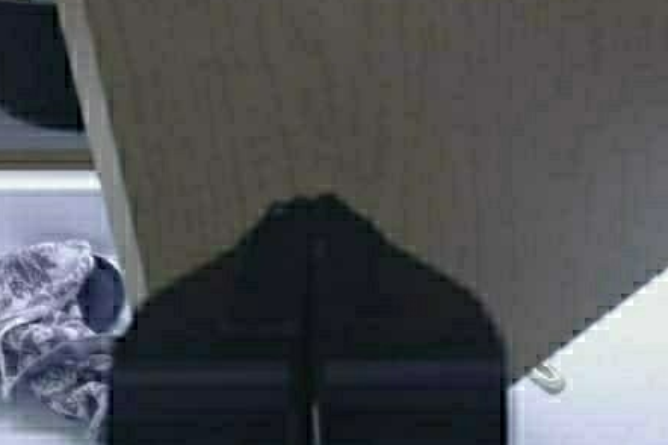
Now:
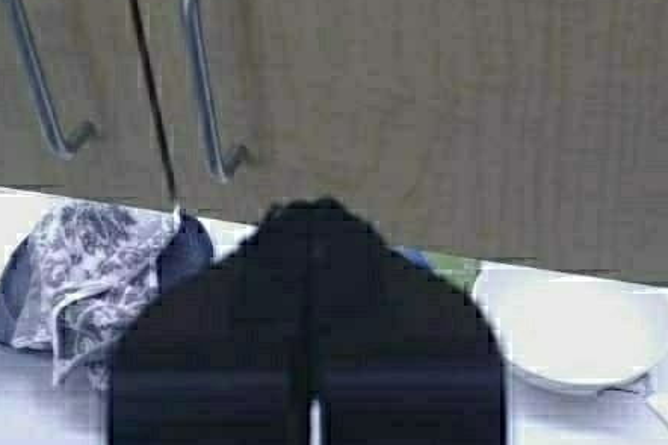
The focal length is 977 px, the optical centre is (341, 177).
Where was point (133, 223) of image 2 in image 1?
[53, 266]
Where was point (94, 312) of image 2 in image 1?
[33, 333]
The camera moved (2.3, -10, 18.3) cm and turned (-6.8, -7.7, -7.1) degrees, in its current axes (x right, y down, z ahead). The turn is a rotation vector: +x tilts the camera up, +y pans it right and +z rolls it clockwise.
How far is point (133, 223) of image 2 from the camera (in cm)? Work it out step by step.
Match in image 1: (53, 266)
Lens distortion: small
Without the rotation = (53, 266) rotated by (6.8, 7.7, 7.1) degrees = (190, 122)
Parallax in y = 122 - 223 = -101 px
Pixels from centre = 122 - 177 = -55 px
Depth = (focal length · move down - pixels from centre · move ahead) / parallax = (977 · (-10) - (-55) · 18.3) / (-101) = (-9770 - (-1006.5)) / (-101) = -8763.5 / (-101) = 86.8 cm
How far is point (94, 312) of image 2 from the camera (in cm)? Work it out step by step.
Match in image 1: (33, 333)
Lens distortion: small
Without the rotation = (33, 333) rotated by (6.8, 7.7, 7.1) degrees = (165, 183)
Parallax in y = 183 - 312 = -129 px
Pixels from centre = 183 - 177 = 6 px
Depth = (focal length · move down - pixels from centre · move ahead) / parallax = (977 · (-10) - 6 · 18.3) / (-129) = (-9770 - 109.8) / (-129) = -9879.8 / (-129) = 76.6 cm
